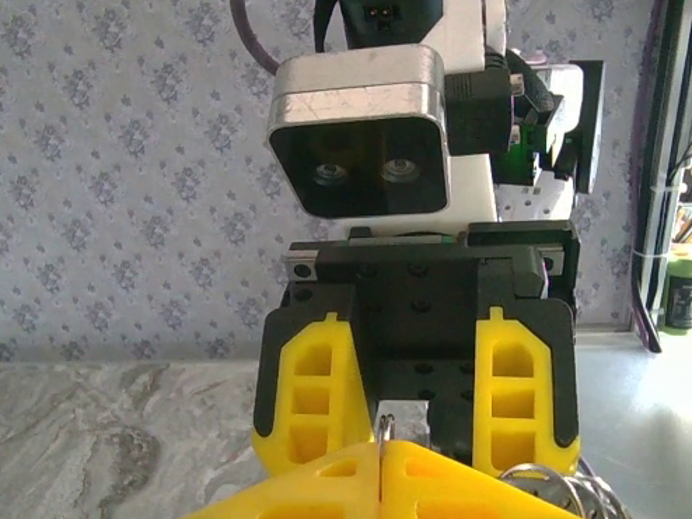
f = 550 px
> What's the depth of point (687,488) in this frame?
Approx. 19.1 in.
> Please give distance of point (234,232) from point (587,323).
Approx. 20.1 in.
> how far away is point (271,395) from the camera in this shot
Approx. 6.0 in.
